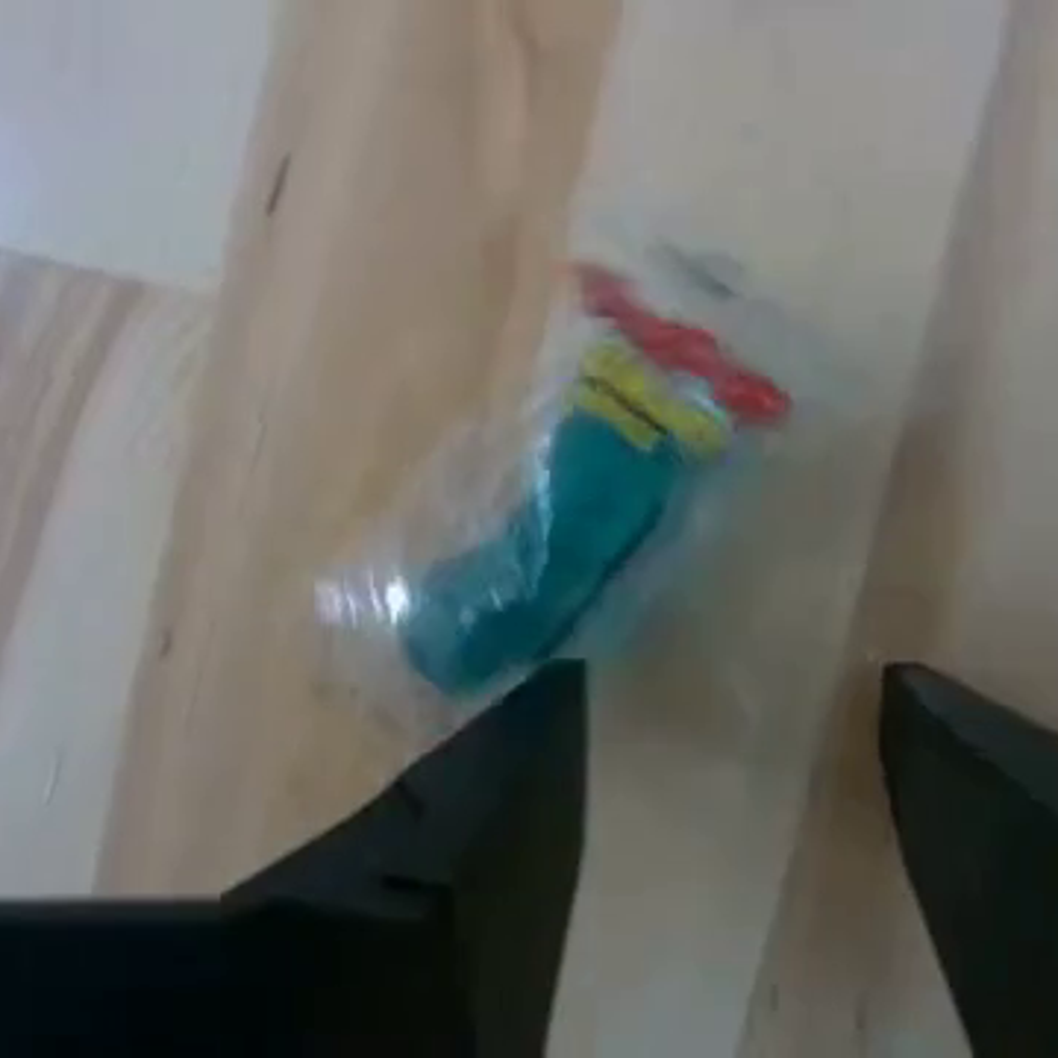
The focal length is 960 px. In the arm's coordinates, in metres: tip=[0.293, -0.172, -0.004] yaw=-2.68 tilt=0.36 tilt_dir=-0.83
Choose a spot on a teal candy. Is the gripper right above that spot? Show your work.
Teal candy: at (542, 545)
Spot straight below the gripper: (740, 699)
Error right in the image: about -0.021 m
Error up in the image: about 0.018 m
Image right, in the arm's axes = (cos(yaw), sin(yaw)) = (cos(-2.68), sin(-2.68)) = (-0.895, -0.445)
Image up, in the arm's axes = (-sin(yaw), cos(yaw)) = (0.445, -0.895)
Move = error right * image right + error up * image up = -0.021 * (-0.895, -0.445) + 0.018 * (0.445, -0.895) = (0.027, -0.007) m
New position = tip + move = (0.293, -0.172) + (0.027, -0.007) = (0.320, -0.179) m
Length of the move = sqrt(0.027^2 + (-0.007)^2) = 0.028 m
Lined up (within 0.02 m)? 0.028 >= 0.02, so no
